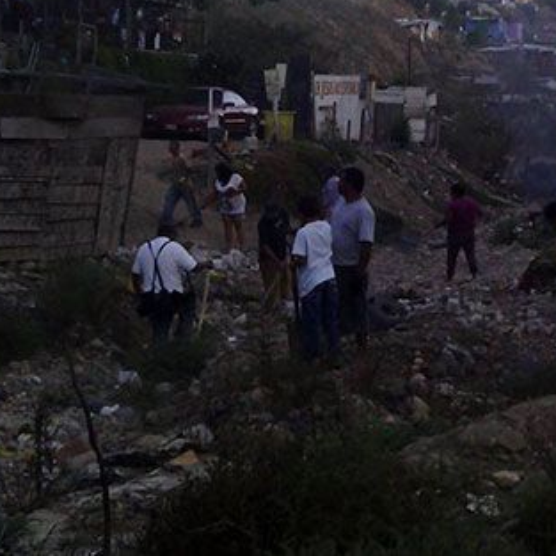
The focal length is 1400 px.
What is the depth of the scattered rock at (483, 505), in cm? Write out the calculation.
Edges: (465, 506), (500, 506)
Actual size ≈ 14.5 cm
Size in pixels = 500 − 465 = 35 px
Depth = focal length × actual size ÷ size in pixels = 1400 × 14.5 ÷ 35 = 580.0 cm
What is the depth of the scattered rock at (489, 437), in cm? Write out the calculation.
Edges: (459, 433), (527, 441)
Actual size ≈ 33.2 cm
Size in pixels = √((527 − 459)² + (441 − 433)²) = 68 px
Depth = focal length × actual size ÷ size in pixels = 1400 × 33.2 ÷ 68 = 683.5 cm
